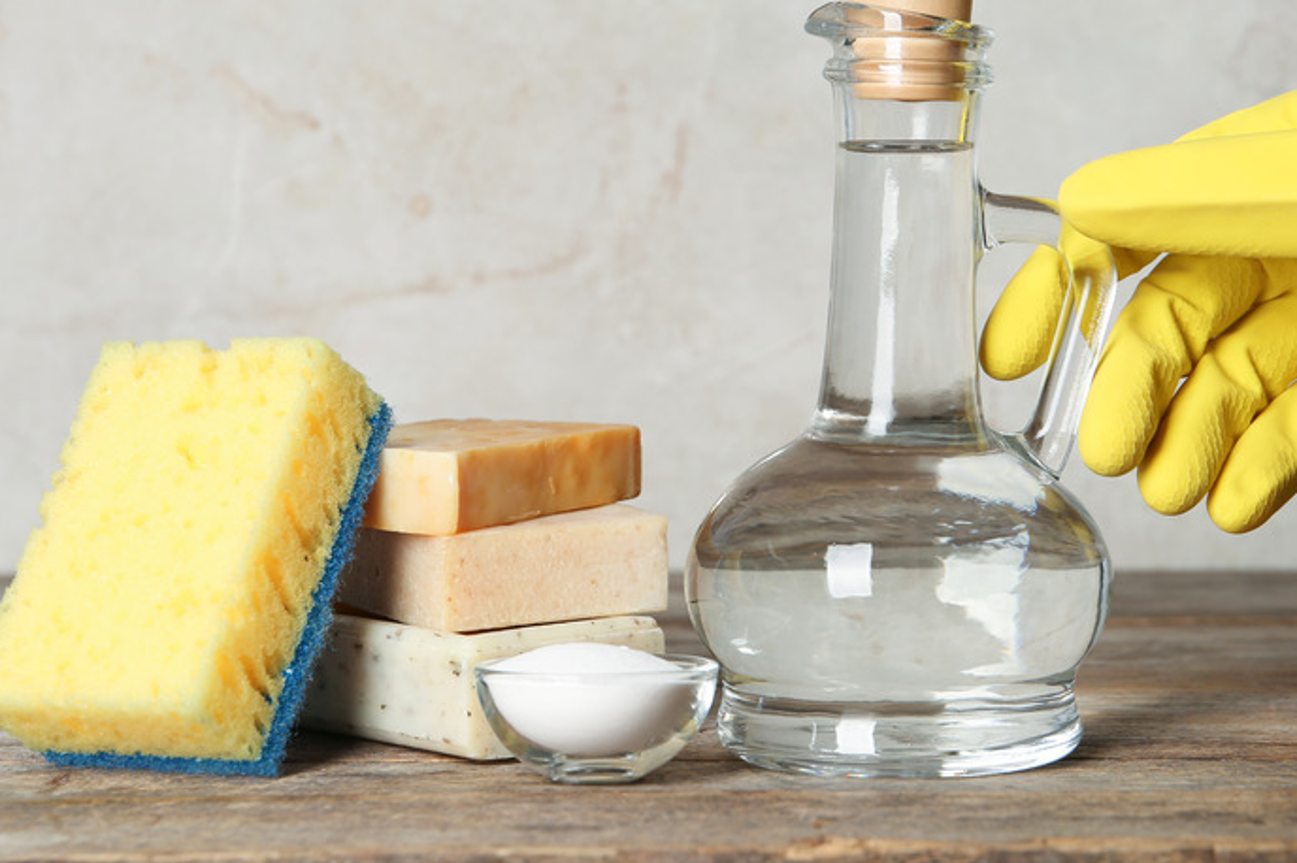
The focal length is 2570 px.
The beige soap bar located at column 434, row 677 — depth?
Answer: It's 0.630m away.
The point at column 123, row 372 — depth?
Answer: It's 0.658m away.
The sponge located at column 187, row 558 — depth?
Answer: It's 0.616m away.
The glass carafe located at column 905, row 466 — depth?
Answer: It's 0.602m away.
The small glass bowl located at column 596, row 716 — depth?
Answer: It's 0.589m away.
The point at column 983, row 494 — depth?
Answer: It's 0.599m away.
